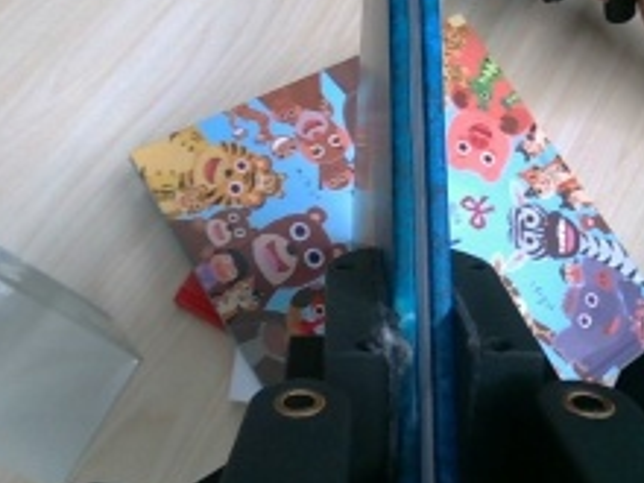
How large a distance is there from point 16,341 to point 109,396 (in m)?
0.062

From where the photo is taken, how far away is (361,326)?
86mm

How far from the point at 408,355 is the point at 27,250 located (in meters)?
0.357

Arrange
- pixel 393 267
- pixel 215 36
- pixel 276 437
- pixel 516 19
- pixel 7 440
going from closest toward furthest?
1. pixel 276 437
2. pixel 393 267
3. pixel 7 440
4. pixel 215 36
5. pixel 516 19

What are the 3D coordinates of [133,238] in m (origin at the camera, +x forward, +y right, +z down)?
(0.400, -0.117, -0.002)

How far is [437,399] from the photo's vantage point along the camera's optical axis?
3.18 inches

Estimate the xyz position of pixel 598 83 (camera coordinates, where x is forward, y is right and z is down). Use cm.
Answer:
(49.9, 22.0, -12.6)

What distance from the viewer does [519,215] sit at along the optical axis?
41.8 centimetres

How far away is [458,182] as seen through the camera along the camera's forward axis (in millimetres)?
416

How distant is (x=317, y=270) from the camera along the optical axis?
1.244 ft

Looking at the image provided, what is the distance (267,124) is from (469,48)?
0.532ft

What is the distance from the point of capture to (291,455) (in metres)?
0.063

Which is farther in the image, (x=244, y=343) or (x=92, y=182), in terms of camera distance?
(x=92, y=182)

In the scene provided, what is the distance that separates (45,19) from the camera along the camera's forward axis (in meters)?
0.432

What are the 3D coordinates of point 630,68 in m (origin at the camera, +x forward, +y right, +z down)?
(0.509, 0.252, -0.141)

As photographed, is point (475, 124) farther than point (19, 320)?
Yes

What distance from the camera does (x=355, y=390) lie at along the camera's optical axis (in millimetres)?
79

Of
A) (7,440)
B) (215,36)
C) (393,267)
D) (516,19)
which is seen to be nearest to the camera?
(393,267)

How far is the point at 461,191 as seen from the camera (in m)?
0.415

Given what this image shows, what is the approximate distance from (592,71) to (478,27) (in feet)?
0.326

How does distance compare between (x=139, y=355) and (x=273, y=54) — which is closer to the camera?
(x=139, y=355)

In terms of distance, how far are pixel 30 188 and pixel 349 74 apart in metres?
0.215
